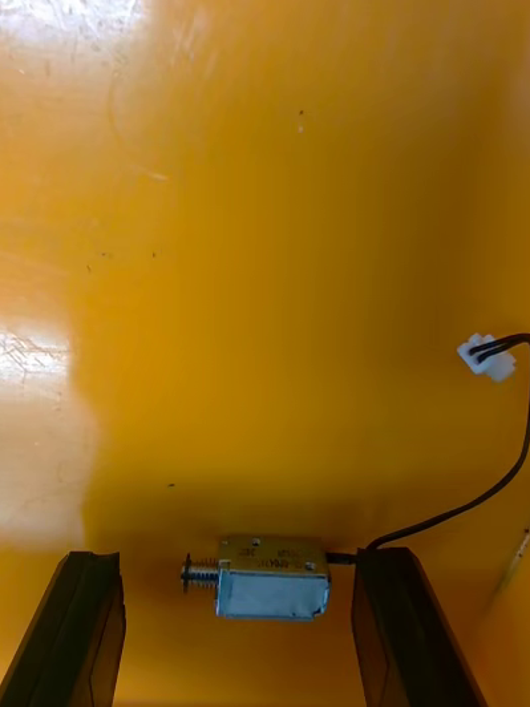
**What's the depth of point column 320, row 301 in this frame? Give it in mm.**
83 mm

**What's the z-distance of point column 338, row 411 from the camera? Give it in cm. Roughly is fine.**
9 cm

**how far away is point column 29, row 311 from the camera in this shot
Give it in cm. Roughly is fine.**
8 cm

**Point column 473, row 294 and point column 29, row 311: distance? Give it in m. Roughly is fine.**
0.07 m

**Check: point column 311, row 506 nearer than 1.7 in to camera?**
no

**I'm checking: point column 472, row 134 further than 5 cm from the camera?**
yes

